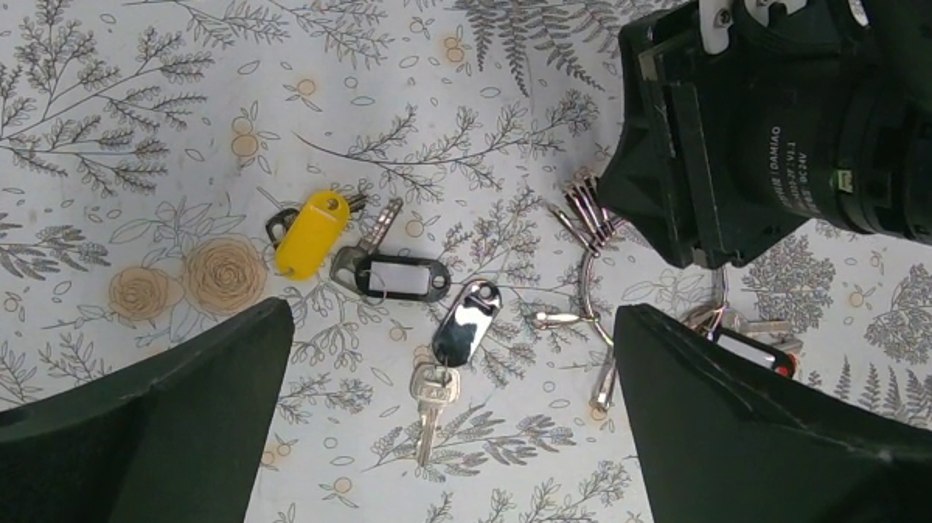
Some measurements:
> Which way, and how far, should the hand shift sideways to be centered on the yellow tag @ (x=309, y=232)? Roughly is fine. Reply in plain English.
The left/right gap between the gripper fingers and the yellow tag @ (x=309, y=232) measures 7 cm left.
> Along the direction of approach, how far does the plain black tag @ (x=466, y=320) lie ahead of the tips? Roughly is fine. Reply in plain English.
Counting only the direction the gripper points, the plain black tag @ (x=466, y=320) is ahead of the jaw tips by 9 cm.
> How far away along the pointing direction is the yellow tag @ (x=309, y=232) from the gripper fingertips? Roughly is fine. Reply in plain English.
Along the tool axis, the yellow tag @ (x=309, y=232) sits beyond the tool tip by 11 cm.
